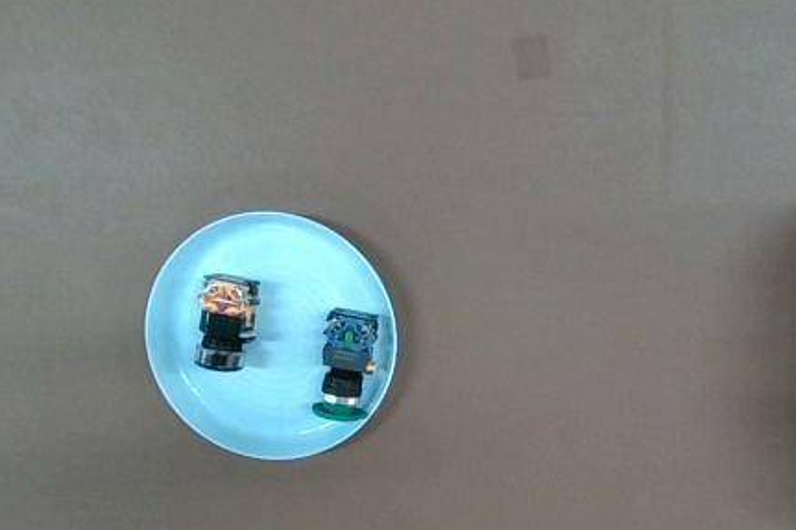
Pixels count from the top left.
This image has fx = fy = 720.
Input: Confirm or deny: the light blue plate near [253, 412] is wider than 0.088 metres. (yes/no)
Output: yes
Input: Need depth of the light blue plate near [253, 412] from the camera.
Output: 0.545 metres
